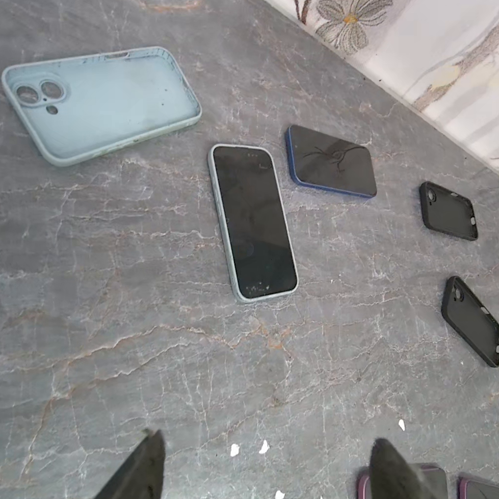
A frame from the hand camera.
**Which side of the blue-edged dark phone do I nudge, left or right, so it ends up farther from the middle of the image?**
left

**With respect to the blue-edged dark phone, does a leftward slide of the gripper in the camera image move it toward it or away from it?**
away from it

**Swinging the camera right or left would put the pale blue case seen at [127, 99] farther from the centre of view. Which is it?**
right

